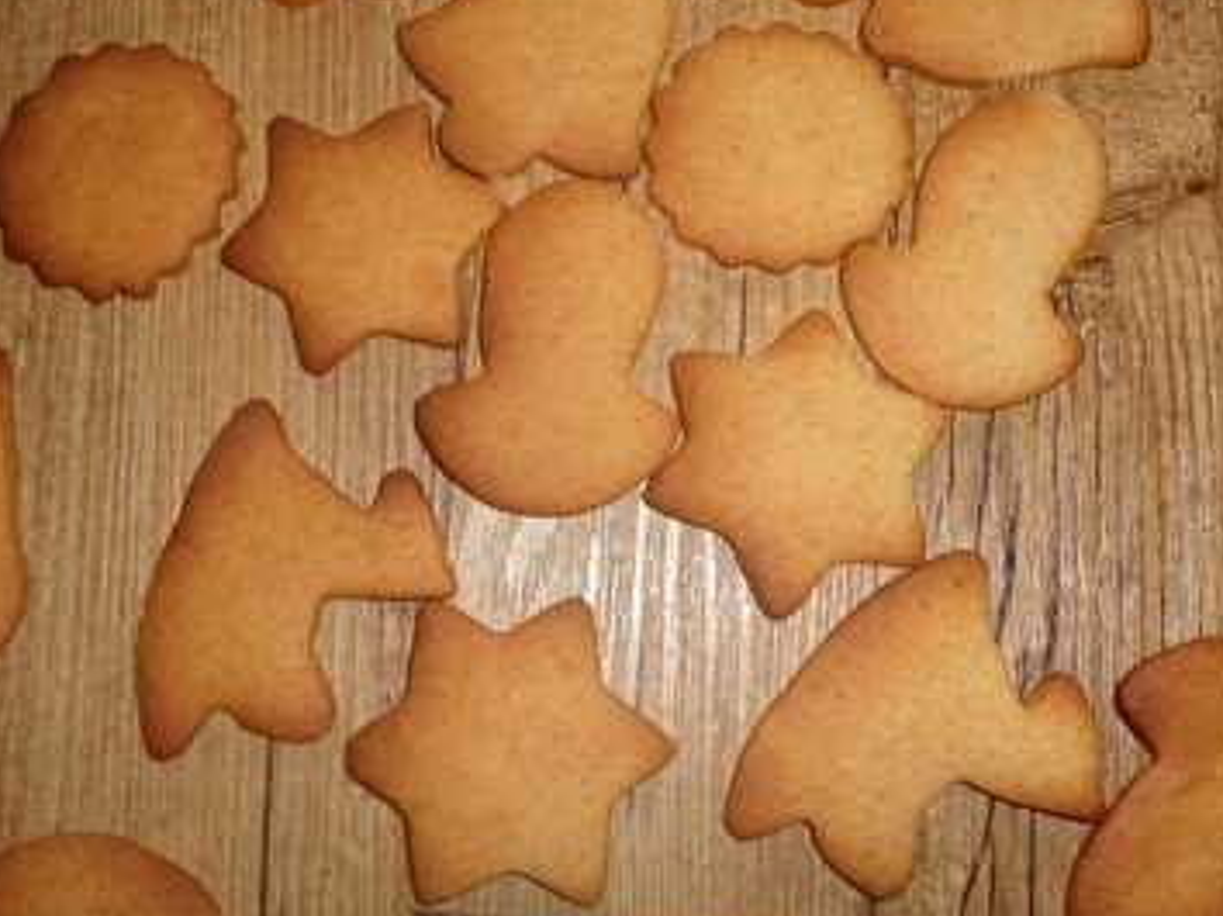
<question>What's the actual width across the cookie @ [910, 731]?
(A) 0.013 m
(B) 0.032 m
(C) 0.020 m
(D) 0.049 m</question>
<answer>D</answer>
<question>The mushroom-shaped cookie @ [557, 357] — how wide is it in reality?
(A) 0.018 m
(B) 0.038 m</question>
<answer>B</answer>
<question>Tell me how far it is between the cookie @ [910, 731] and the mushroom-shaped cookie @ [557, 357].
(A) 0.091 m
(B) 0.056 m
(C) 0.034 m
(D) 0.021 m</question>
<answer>A</answer>
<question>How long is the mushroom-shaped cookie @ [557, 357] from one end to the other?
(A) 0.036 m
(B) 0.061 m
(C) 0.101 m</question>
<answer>B</answer>
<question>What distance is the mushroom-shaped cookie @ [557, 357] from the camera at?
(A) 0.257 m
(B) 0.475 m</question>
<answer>B</answer>
